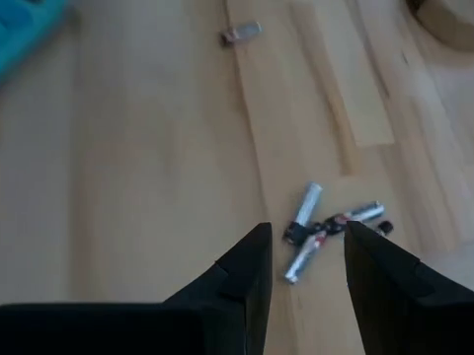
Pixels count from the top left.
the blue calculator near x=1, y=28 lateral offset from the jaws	Left: 21.1 centimetres.
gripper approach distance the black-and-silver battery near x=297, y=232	11.4 centimetres.
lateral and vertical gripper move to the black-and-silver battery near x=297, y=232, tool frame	Right: 0.9 centimetres; down: 6.5 centimetres.
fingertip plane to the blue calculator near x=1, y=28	16.4 centimetres.
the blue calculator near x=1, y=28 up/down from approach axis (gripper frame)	Up: 7.8 centimetres.
